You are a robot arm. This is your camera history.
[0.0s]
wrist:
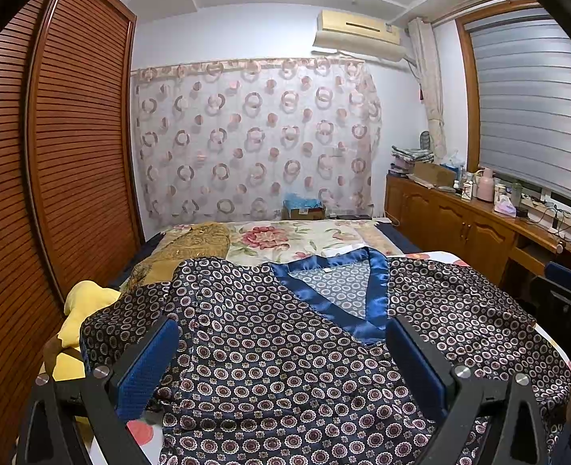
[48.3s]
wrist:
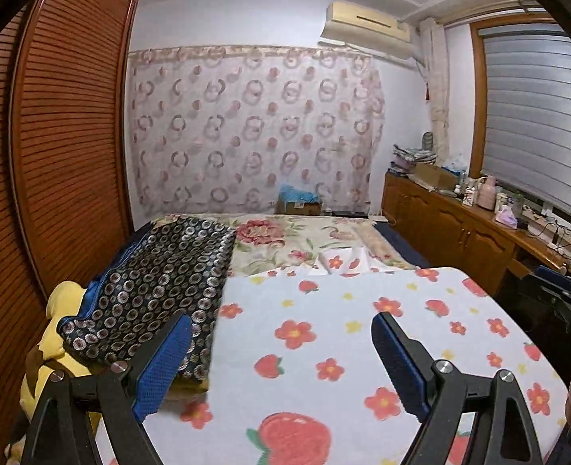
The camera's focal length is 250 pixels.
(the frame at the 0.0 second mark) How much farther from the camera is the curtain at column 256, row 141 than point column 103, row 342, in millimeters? 1693 millimeters
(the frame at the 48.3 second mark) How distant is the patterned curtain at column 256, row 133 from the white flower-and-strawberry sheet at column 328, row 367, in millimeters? 1862 millimeters
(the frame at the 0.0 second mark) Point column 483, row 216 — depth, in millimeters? 1110 millimeters
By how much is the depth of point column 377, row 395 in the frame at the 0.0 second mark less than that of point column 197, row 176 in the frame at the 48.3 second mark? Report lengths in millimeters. 1684 millimeters
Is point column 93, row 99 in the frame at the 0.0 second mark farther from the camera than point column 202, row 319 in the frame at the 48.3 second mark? yes
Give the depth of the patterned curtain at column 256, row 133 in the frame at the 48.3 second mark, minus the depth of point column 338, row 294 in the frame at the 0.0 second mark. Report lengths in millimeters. 1463 millimeters
